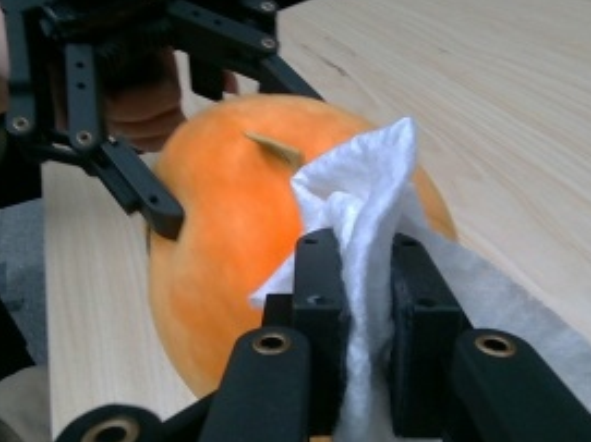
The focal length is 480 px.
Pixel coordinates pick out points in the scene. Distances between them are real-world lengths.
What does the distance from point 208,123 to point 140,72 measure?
7.9 cm

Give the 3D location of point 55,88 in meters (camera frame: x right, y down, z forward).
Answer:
(-0.099, -0.055, 0.200)

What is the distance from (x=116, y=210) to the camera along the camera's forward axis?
13.01 inches

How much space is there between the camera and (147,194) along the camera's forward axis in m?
0.16

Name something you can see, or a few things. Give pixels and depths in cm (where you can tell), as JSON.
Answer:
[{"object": "wipe", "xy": [358, 190]}, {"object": "plush", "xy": [227, 223], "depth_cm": 13.9}]

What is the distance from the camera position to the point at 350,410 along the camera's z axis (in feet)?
0.25

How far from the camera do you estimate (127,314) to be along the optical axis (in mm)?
257

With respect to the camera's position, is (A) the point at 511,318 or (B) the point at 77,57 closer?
(A) the point at 511,318

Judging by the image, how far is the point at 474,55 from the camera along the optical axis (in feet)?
1.25

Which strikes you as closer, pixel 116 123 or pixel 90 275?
pixel 116 123

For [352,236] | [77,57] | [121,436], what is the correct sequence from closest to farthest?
[121,436] → [352,236] → [77,57]

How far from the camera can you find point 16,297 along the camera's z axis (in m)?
1.27

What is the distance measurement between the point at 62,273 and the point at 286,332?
0.27m

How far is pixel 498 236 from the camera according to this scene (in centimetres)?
24.0

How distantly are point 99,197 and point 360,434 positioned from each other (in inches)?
12.48

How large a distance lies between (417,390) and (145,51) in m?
0.19

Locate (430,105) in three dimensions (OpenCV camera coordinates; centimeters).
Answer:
(9.8, -8.3, 34.1)

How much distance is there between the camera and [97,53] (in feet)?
0.63
